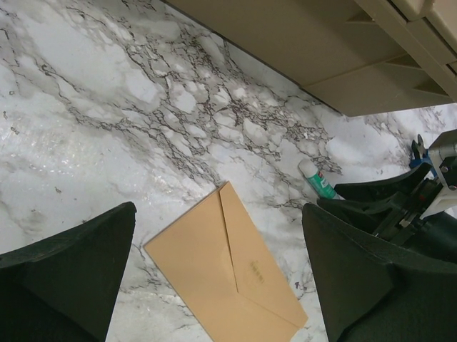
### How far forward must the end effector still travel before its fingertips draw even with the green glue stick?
Roughly 14.6cm ahead of the tips.

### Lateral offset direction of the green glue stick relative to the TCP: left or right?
That's right.

